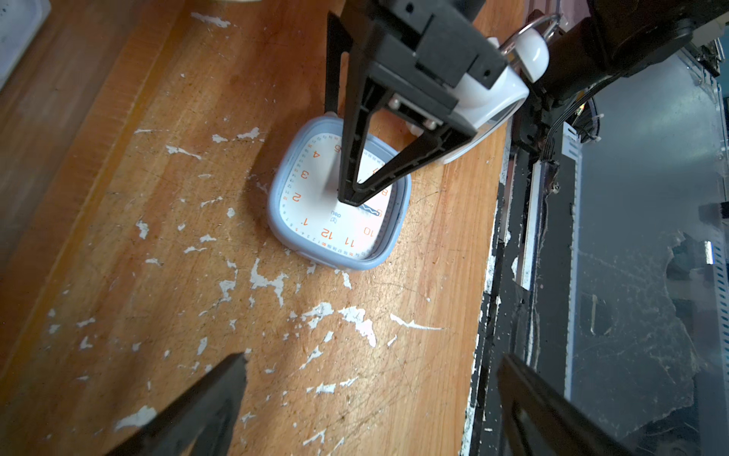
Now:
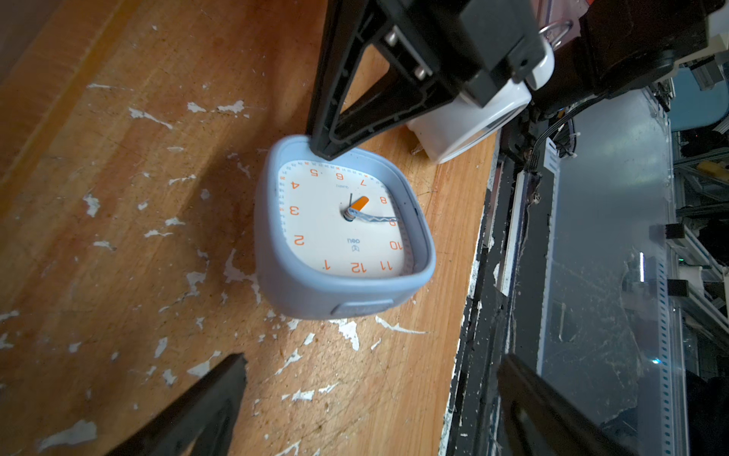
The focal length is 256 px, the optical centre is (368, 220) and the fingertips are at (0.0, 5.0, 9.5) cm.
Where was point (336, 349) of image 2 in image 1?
[354, 346]
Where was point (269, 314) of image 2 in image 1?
[291, 315]
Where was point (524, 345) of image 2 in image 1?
[550, 339]
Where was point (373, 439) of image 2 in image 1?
[394, 431]
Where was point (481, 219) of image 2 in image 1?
[495, 213]
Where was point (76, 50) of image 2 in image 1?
[124, 106]
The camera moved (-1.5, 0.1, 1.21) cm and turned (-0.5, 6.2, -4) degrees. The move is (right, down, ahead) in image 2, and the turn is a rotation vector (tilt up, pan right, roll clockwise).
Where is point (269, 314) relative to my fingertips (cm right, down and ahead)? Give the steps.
In image 1: (291, 315)
Lens distortion: small
Without the rotation = (291, 315) rotated by (0.5, -6.2, 4) degrees = (253, 310)
Disparity in x = 253 - 269 = -16 px
Pixels from centre = 253 - 368 = -115 px
Depth = (focal length * move right - pixels from centre * move ahead) / disparity = (256 * (-1.5) - (-115) * 1.21) / (-16) = (-384 - (-139.15)) / (-16) = -244.85 / (-16) = 15.3 cm
Right of the camera ~ -5.9 cm
Down from the camera ~ 5.3 cm
From the fingertips = (right, down, depth) - fingertips = (-5.9, 5.3, 15.3) - (0.0, 5.0, 9.5) = (-5.9, 0.3, 5.8) cm
Would the fingertips close on that exact spot? no
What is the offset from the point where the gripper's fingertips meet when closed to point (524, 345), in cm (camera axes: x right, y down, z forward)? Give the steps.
In image 1: (550, 339)
Lens distortion: small
Without the rotation = (550, 339) rotated by (0.5, -6.2, 4) degrees = (503, 339)
Disparity in x = 503 - 524 = -21 px
Pixels from centre = 503 - 368 = 135 px
Depth = (focal length * move right - pixels from centre * move ahead) / disparity = (256 * (-1.5) - 135 * 1.21) / (-21) = (-384 - 163.35) / (-21) = -547.35 / (-21) = 26.1 cm
Right of the camera ~ 15.9 cm
Down from the camera ~ 11.9 cm
From the fingertips = (right, down, depth) - fingertips = (15.9, 11.9, 26.1) - (0.0, 5.0, 9.5) = (15.9, 6.9, 16.6) cm
Would the fingertips close on that exact spot? no
